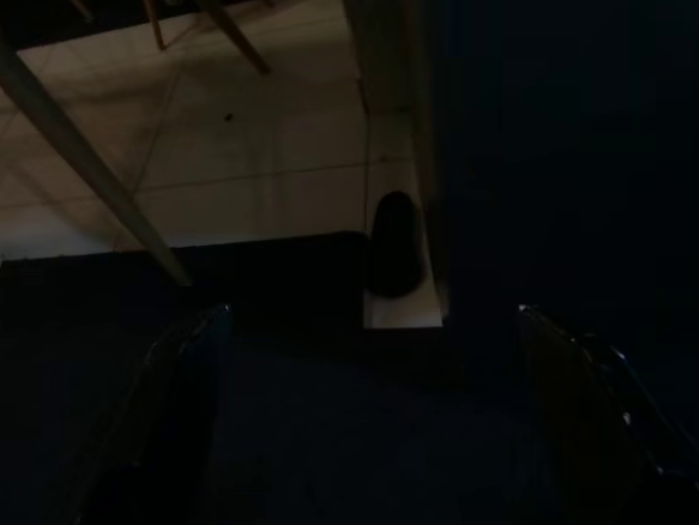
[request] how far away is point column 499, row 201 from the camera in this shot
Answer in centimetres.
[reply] 37.4cm
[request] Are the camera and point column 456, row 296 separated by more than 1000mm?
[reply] No
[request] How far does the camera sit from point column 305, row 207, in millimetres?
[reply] 865mm
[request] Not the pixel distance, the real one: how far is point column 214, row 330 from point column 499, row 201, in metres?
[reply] 0.317m
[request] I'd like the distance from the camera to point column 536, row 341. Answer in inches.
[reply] 3.9in
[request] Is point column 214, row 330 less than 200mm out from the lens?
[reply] Yes
